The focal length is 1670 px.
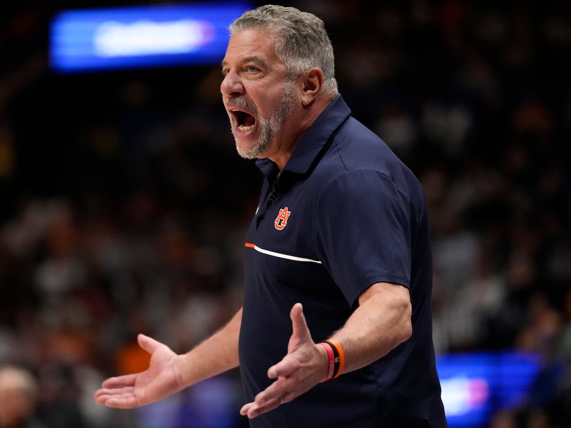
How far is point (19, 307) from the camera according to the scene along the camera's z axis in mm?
17278

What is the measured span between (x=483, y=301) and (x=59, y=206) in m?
6.38

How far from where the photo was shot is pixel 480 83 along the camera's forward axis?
1921cm

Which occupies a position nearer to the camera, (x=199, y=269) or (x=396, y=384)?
(x=396, y=384)

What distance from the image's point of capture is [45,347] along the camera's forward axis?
15.7 meters

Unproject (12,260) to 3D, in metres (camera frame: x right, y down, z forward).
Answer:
(-3.03, 0.52, 18.57)

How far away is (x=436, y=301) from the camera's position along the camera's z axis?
1579 cm

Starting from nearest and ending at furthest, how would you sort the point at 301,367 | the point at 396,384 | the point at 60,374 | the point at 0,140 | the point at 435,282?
the point at 301,367 < the point at 396,384 < the point at 60,374 < the point at 435,282 < the point at 0,140

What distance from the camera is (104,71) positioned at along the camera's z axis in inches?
881

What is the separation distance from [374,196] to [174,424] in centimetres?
1044

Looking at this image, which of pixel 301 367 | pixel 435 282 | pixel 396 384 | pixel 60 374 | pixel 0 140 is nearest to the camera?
pixel 301 367

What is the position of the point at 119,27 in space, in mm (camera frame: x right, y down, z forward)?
(-2054, -2312, 20747)

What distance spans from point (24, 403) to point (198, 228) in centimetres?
799

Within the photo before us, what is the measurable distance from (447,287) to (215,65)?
6.41 metres

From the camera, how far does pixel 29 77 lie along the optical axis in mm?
21589

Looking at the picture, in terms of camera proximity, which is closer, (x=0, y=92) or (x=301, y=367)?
(x=301, y=367)

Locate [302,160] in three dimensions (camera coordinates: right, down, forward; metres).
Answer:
(0.05, -0.16, 4.91)

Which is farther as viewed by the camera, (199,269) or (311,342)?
(199,269)

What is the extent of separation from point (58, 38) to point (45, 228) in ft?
8.80

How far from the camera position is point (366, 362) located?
4063 mm

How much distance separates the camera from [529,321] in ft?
47.7

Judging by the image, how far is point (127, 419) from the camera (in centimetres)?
1444

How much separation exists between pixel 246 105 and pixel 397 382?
102 cm
